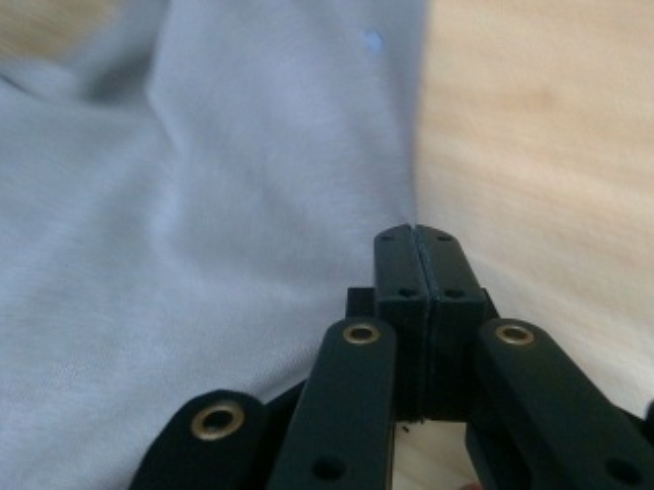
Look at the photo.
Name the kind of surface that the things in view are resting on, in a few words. A light wooden surface
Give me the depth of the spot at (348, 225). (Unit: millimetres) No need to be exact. approximately 129 mm
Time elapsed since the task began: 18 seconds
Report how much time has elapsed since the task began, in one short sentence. 18 seconds have elapsed since the task began.
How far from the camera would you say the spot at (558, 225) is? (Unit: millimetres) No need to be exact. approximately 125 mm
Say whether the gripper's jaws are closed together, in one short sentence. Yes, the gripper's jaws are closed together.
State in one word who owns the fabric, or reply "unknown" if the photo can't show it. Unknown
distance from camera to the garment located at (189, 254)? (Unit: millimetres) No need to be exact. approximately 130 mm
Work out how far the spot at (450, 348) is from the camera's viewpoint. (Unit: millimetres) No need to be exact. approximately 78 mm
